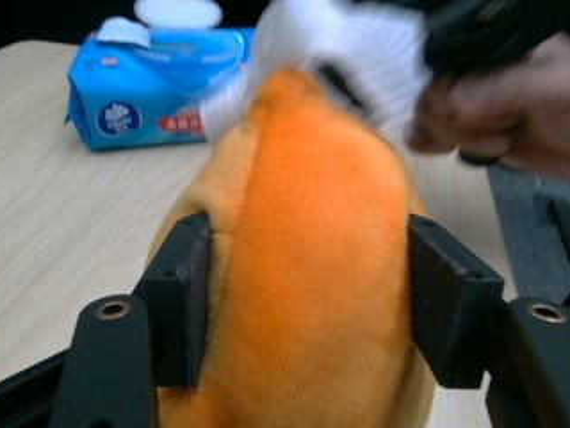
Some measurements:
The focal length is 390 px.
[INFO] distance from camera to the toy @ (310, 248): 0.086 meters.
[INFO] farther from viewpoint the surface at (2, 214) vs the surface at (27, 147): The surface at (27, 147).
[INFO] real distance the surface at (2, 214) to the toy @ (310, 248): 0.277 meters.
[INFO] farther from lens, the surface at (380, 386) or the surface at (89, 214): The surface at (89, 214).
